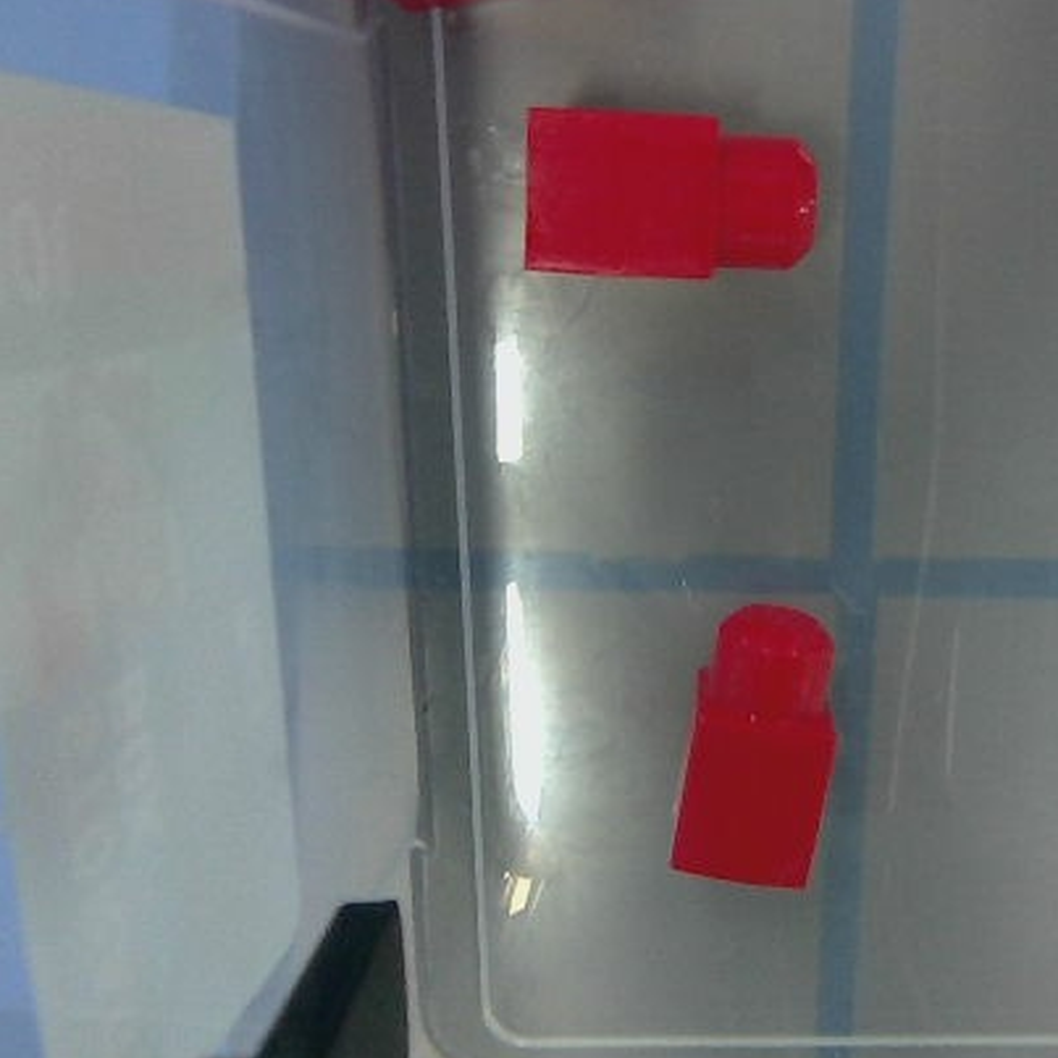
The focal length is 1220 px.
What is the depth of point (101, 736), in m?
0.165
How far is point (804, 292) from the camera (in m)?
0.271
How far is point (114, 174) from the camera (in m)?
0.167
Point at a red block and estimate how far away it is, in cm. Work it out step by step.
Position in the image: (762, 744)
Edges: (741, 879), (784, 607)
Size in pixels = √((784 - 741)² + (879 - 607)²) = 275 px
True size ≈ 5.9 cm
Depth = focal length · true size / size in pixels = 1220 · 5.9 / 275 = 26.2 cm
